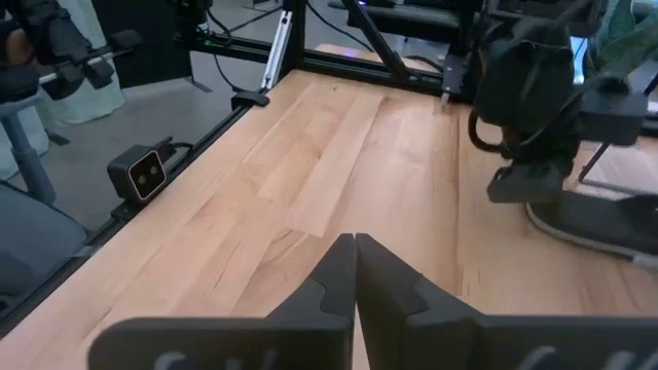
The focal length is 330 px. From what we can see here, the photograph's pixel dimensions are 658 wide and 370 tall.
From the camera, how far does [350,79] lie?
0.664 metres

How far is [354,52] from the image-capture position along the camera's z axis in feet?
2.452

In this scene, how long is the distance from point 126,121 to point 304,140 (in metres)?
1.953

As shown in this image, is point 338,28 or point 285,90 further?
point 338,28

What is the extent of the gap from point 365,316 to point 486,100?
0.760ft

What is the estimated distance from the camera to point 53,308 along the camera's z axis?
0.884 ft

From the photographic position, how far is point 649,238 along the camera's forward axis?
1.141 feet

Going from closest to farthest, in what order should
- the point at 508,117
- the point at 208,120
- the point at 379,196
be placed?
1. the point at 508,117
2. the point at 379,196
3. the point at 208,120

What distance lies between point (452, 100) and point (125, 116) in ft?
6.828

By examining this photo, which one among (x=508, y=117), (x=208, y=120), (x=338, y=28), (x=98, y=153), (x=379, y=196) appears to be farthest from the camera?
(x=208, y=120)

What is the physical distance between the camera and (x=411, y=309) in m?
0.061

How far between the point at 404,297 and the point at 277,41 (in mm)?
633

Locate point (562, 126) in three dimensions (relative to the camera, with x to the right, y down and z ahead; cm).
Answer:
(22.0, -5.7, 30.9)

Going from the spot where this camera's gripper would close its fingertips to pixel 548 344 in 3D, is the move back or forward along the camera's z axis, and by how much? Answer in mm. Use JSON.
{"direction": "back", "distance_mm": 72}

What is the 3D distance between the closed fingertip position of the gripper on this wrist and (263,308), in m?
0.202

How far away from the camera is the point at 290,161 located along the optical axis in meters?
0.443

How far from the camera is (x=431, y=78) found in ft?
2.132

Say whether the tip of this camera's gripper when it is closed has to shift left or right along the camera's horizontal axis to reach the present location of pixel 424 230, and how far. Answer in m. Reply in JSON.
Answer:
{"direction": "right", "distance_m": 0.095}

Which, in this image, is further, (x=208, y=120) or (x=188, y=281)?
(x=208, y=120)

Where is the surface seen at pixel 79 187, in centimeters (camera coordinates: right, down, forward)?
(-116.4, -0.2, 156.2)

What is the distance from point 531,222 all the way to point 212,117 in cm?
203.3

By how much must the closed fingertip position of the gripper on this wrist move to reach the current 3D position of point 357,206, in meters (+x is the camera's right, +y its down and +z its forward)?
(0.024, 0.002, 0.277)

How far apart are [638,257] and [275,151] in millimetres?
434

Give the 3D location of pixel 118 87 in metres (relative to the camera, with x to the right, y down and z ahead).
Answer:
(-1.308, -0.629, 2.086)

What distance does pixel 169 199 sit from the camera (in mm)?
373

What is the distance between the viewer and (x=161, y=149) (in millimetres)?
379

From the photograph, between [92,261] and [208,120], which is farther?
[208,120]
